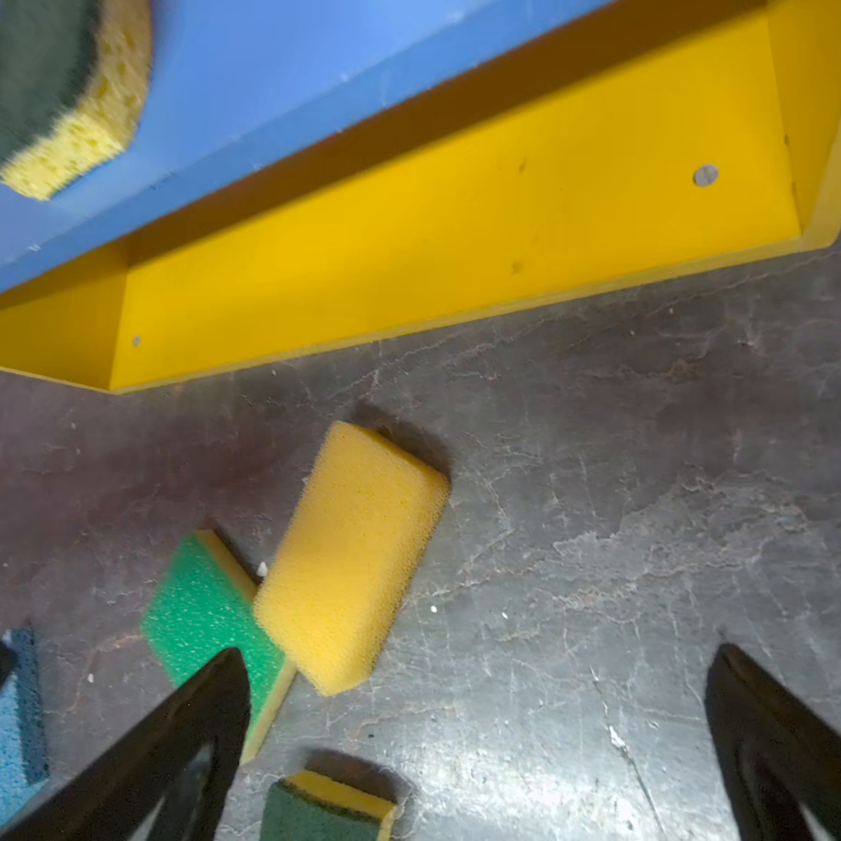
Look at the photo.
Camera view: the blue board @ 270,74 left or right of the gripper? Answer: left
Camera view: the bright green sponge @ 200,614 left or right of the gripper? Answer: left
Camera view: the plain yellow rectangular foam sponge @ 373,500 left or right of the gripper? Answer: left
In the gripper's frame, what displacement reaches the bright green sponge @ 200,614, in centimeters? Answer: 16.4 cm to the left, 14.1 cm down, 14.0 cm forward
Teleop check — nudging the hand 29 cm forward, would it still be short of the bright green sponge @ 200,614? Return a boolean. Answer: false
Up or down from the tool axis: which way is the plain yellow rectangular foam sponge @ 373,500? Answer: down
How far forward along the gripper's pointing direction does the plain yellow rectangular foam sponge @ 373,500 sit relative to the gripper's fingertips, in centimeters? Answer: 12.9 cm
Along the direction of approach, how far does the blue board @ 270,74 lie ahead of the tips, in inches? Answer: 3.8 in
